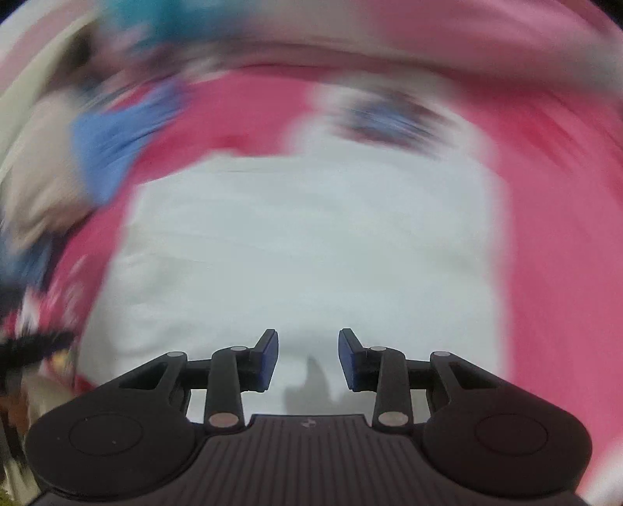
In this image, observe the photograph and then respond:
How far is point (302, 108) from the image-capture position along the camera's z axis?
369mm

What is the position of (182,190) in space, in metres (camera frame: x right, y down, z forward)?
(-0.181, -0.112, 0.364)

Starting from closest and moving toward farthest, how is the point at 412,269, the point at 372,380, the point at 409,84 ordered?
the point at 372,380 < the point at 412,269 < the point at 409,84

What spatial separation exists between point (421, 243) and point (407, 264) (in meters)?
0.025

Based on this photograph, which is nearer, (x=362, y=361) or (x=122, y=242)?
(x=362, y=361)

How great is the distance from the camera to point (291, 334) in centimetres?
25.7

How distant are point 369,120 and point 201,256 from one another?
0.267 m

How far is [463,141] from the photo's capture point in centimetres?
28.4

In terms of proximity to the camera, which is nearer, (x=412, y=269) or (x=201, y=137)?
(x=412, y=269)

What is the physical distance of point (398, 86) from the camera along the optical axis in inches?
13.12

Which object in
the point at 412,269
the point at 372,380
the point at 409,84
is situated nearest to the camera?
the point at 372,380

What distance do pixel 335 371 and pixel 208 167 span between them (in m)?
0.319

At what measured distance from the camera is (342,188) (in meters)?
0.298

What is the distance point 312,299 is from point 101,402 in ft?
0.709

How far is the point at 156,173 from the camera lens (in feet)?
1.428

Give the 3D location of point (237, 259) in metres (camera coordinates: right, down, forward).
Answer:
(-0.078, -0.012, 0.298)

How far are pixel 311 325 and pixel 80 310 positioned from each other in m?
0.420

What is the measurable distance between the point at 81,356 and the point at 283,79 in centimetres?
56.1

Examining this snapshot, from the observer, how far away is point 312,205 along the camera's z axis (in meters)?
0.300

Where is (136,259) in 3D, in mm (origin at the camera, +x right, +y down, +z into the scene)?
(-241, -16, 348)

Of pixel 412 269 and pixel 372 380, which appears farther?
pixel 412 269

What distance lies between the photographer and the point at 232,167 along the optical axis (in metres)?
0.362

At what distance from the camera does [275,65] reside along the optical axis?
431 millimetres
